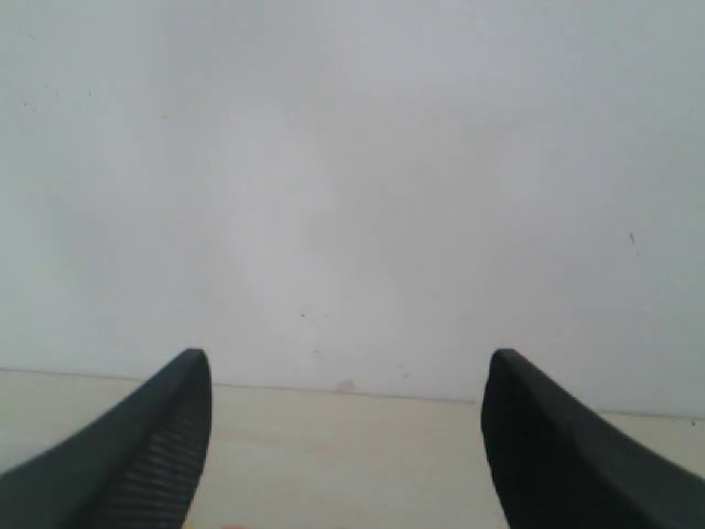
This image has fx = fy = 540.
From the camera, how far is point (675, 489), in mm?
That's 69 mm.
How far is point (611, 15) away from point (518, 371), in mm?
Somewhere around 189 mm.
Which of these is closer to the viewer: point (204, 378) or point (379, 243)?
I'd say point (204, 378).
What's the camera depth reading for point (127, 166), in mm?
Point (127, 166) sits about 430 mm away.
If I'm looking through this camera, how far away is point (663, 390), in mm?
I'd say 285 mm.
